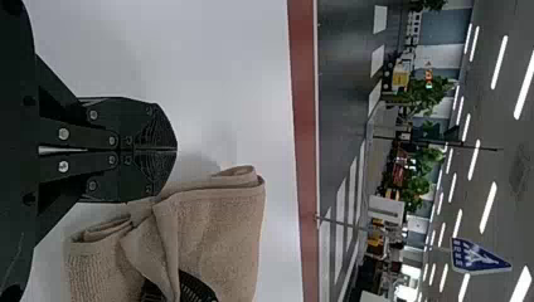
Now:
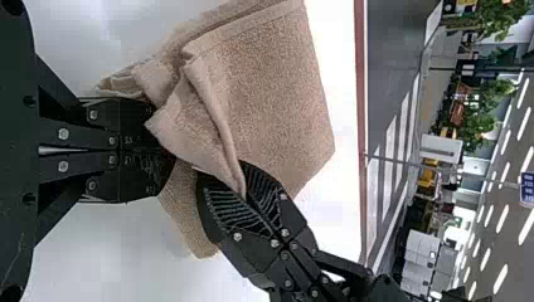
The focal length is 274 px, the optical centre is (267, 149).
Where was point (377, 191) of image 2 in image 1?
[329, 252]
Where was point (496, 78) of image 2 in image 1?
[428, 146]
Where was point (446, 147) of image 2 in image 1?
[391, 208]
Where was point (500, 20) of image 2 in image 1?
[426, 101]
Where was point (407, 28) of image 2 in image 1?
[352, 100]
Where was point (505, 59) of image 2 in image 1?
[432, 134]
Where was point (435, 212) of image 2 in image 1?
[384, 271]
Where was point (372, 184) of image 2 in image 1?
[324, 244]
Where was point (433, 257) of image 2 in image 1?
out of view
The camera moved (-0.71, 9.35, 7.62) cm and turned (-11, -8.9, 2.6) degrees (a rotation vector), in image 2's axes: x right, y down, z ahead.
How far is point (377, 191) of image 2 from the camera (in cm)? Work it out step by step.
Match in image 1: (329, 252)
Lens distortion: small
Without the rotation = (329, 252) rotated by (11, 8.9, -2.6) degrees = (375, 195)
Shift in y = 195 - 191 = 4 px, too small to triangulate
Estimated depth ~ 461.0 cm
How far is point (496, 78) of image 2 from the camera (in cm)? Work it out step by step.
Match in image 1: (428, 146)
Lens distortion: small
Without the rotation = (428, 146) rotated by (11, 8.9, -2.6) degrees = (495, 79)
Shift in x = 495 - 496 = -1 px, too small to triangulate
Estimated depth ~ 1067.7 cm
